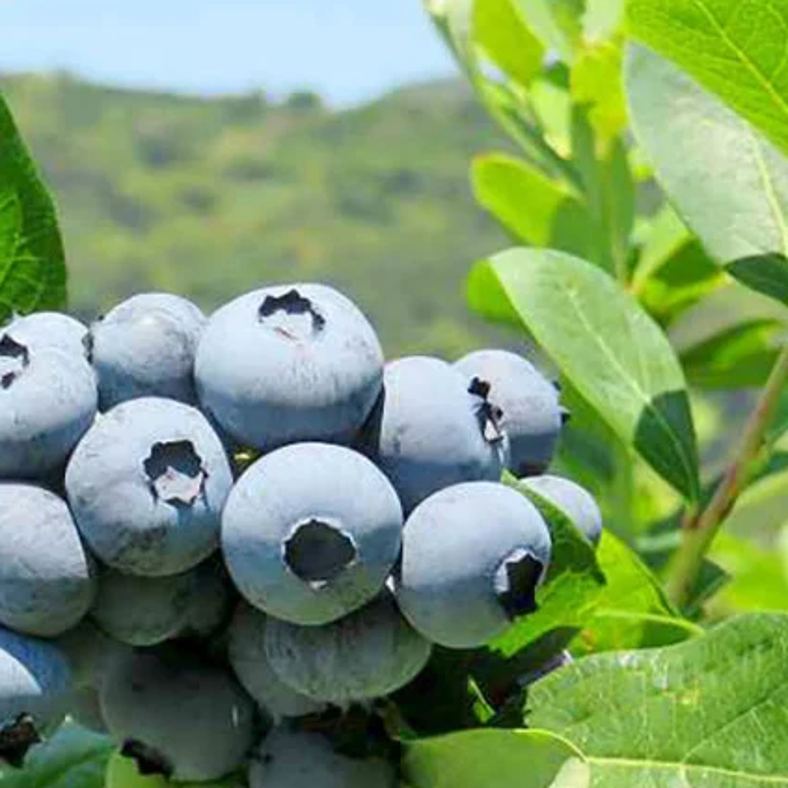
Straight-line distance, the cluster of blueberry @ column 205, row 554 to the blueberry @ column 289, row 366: 1.8 centimeters.
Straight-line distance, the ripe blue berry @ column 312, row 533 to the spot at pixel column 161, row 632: 2.3 centimeters.
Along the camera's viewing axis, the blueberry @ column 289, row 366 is 27.1 centimeters out.
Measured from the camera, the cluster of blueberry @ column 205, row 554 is 27.6 centimeters away.
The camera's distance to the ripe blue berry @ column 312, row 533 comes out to 26.3 centimeters.
